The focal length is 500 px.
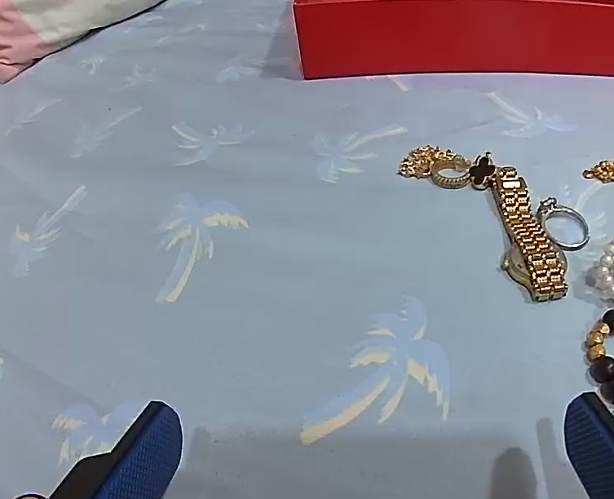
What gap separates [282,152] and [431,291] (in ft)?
0.354

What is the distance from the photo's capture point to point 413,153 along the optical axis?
0.221 m

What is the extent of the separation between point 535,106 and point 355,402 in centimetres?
19.3

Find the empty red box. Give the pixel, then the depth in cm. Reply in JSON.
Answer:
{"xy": [481, 41], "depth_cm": 26.1}

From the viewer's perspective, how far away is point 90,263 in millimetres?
201

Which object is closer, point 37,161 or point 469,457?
point 469,457

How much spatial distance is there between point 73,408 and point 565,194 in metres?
0.207

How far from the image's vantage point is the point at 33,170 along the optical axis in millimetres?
269

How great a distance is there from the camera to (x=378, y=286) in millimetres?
170

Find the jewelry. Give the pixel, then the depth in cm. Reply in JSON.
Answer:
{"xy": [612, 250], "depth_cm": 14.9}

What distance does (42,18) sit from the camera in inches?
16.29

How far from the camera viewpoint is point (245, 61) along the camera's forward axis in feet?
1.072

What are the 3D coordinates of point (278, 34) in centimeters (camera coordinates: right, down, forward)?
(-2.5, -16.2, 35.6)

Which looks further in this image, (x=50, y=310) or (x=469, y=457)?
(x=50, y=310)

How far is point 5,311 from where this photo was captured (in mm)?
188

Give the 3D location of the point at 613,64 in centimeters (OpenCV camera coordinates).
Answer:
(18.8, -11.8, 25.6)

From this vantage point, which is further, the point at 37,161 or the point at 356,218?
the point at 37,161

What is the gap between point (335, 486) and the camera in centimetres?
12.4

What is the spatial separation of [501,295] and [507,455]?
0.190 ft
